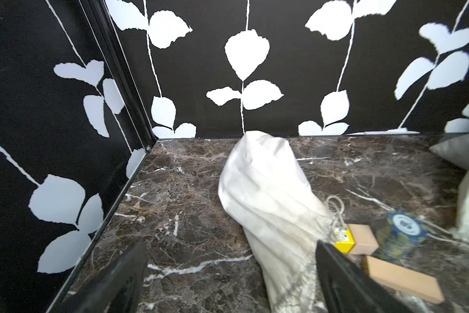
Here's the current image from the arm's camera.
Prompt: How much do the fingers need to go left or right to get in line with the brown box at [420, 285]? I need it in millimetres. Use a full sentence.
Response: The horizontal offset in the image from the tool tip to the brown box at [420, 285] is 238 millimetres right.

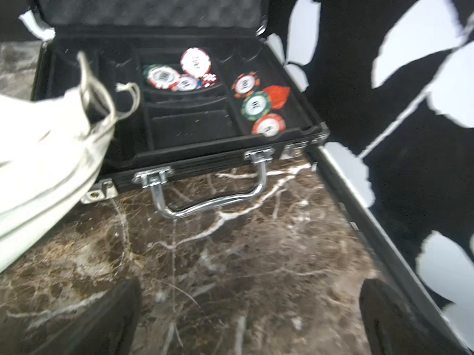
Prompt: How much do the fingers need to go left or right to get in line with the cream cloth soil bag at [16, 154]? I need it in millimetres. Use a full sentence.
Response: The horizontal offset in the image from the tool tip to the cream cloth soil bag at [16, 154] is 122 millimetres left.

